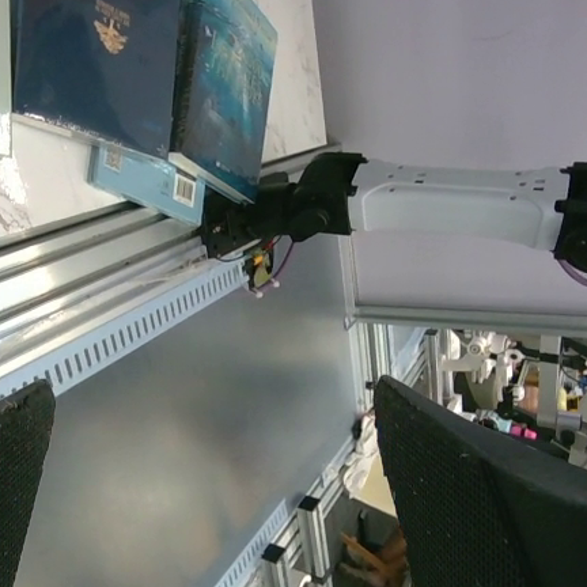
In a left-right mirrored copy of this photo, which side shows the navy book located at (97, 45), left or right?
Answer: Right
To approach the navy book from its side facing away from the gripper, should you come in from the left or right, in the camera's view?
Answer: Left
